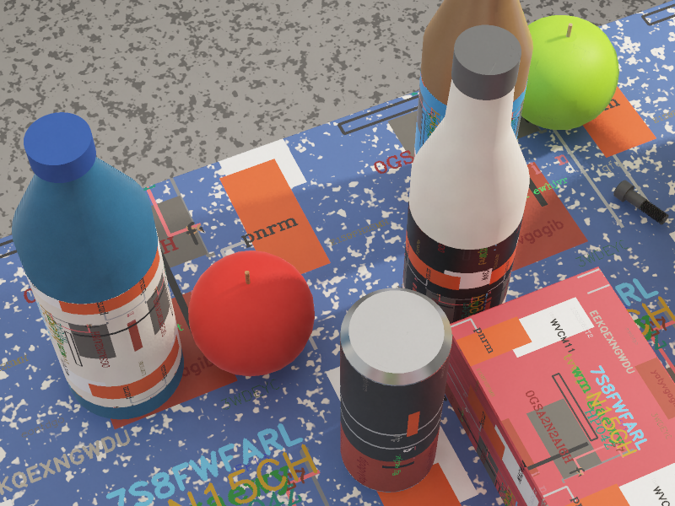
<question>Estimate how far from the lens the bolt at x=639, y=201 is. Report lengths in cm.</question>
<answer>79.4</answer>
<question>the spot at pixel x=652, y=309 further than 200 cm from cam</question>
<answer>Nope.</answer>
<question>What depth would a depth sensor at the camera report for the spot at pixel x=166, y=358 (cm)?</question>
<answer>69.9</answer>
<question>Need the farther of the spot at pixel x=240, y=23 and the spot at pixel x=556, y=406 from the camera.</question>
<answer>spot at pixel x=240, y=23</answer>
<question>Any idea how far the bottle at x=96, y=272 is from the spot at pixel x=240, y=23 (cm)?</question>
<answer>120.0</answer>
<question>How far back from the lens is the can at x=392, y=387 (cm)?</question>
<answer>59.0</answer>
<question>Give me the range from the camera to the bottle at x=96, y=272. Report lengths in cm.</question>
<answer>59.9</answer>
